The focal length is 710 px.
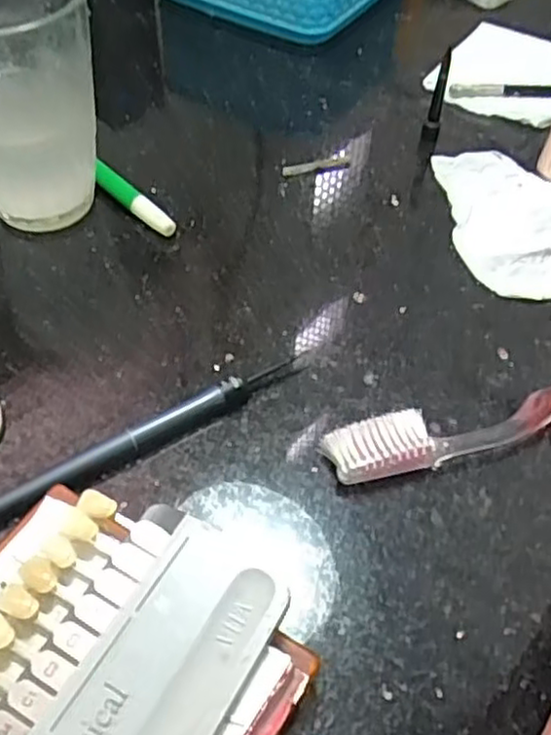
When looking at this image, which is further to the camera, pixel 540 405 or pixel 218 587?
pixel 540 405

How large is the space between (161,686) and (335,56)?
0.358m

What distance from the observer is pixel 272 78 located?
407 millimetres

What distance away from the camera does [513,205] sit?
332 millimetres

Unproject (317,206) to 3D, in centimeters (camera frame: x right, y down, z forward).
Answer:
(1.9, -7.5, 33.2)

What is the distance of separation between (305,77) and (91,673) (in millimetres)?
340

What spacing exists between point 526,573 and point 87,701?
0.139 meters

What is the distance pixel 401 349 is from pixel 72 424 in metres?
0.128

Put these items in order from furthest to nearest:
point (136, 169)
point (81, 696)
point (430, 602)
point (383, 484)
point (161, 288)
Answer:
1. point (136, 169)
2. point (161, 288)
3. point (383, 484)
4. point (430, 602)
5. point (81, 696)

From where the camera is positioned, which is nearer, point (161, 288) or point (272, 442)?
point (272, 442)

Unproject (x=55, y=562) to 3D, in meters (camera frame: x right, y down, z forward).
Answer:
(-0.060, 0.053, 0.192)

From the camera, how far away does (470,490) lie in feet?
0.801

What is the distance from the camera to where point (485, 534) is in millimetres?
237

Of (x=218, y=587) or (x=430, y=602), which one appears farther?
(x=430, y=602)

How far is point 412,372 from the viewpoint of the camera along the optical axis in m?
0.274

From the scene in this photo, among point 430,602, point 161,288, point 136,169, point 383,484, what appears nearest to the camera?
point 430,602

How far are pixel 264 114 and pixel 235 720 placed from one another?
12.07 inches

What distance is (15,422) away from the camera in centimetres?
25.1

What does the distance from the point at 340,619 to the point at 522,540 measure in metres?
0.068

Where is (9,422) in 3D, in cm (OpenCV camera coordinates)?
(-9.5, 1.9, 25.1)

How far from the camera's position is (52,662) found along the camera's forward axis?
17.9cm

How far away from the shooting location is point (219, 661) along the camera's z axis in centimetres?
18.1

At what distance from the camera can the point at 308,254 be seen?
314 mm
